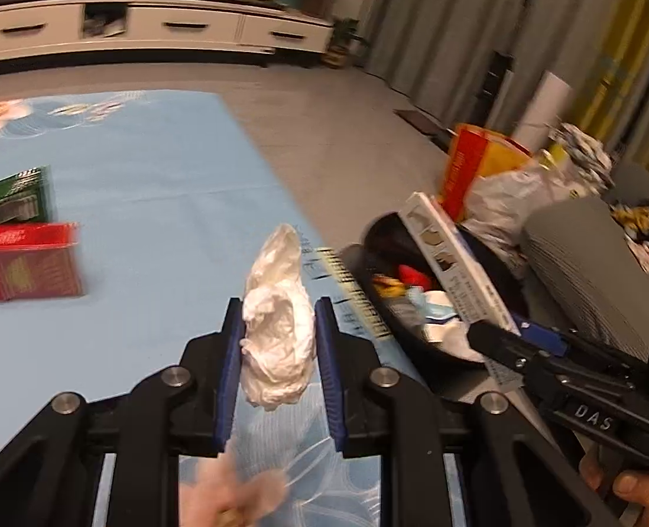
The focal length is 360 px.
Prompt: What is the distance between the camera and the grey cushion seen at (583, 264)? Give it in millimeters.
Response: Approx. 635 millimeters

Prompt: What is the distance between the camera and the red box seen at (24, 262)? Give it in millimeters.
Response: Approx. 176 millimeters

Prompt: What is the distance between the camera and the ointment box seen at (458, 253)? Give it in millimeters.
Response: Approx. 198 millimeters

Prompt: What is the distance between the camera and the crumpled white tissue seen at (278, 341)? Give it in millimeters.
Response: Approx. 110 millimeters

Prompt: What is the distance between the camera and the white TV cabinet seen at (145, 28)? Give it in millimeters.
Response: Approx. 1311 millimeters

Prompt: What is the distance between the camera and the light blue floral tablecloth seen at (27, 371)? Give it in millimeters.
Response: Approx. 172 millimeters

